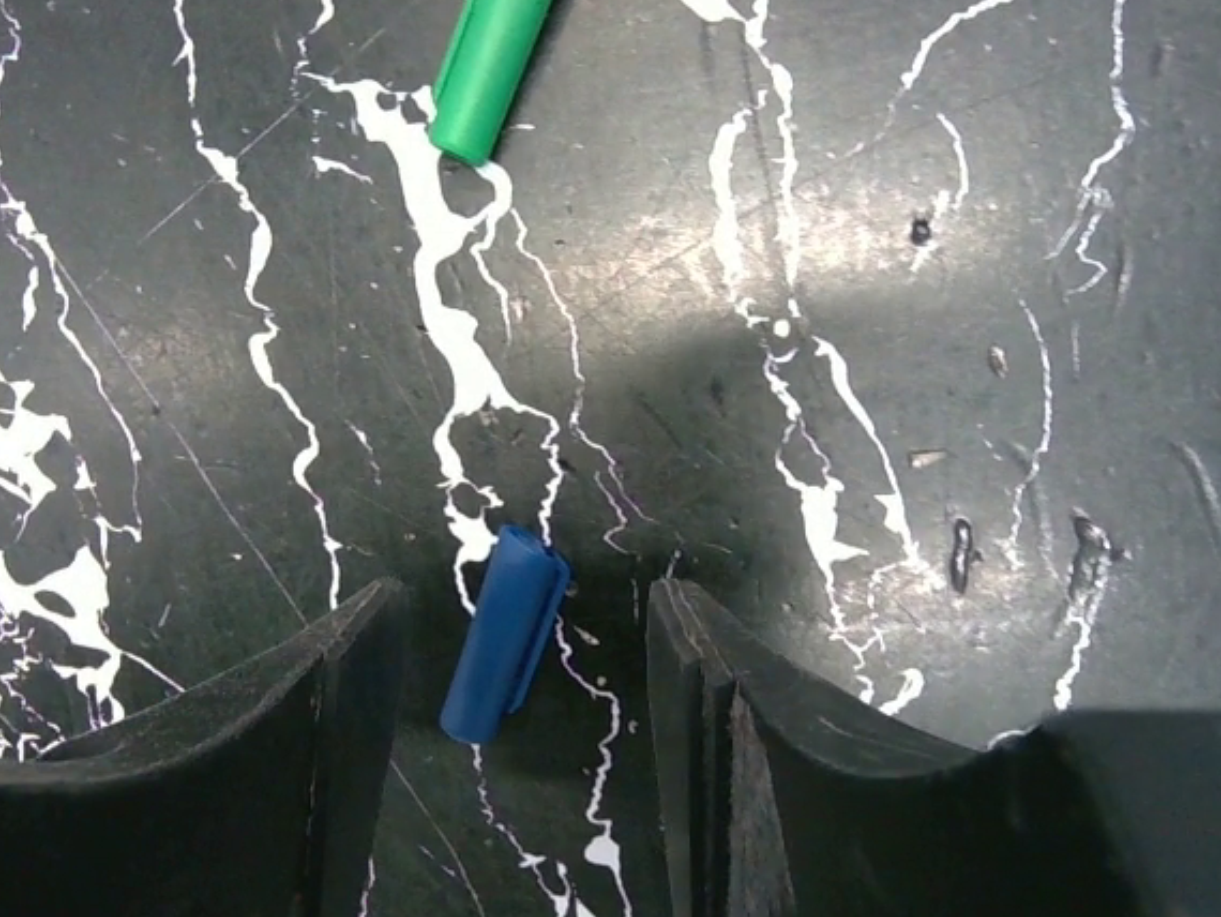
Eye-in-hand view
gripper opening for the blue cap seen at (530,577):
14mm
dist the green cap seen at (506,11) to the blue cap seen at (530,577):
95mm
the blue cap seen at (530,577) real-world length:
41mm
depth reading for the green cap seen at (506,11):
136mm
